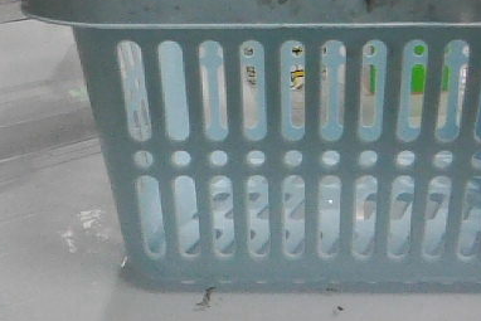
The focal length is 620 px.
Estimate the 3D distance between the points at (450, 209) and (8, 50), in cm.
66.0
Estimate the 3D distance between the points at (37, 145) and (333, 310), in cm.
32.3
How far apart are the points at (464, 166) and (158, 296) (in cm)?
18.7
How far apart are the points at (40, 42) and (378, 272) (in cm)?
64.2
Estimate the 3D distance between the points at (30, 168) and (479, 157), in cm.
36.1
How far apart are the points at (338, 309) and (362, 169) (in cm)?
8.6
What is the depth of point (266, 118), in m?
0.306
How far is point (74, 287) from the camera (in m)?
0.363
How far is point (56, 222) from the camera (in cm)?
42.7
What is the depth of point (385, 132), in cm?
30.6
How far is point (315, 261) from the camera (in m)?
0.344
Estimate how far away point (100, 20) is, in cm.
26.1
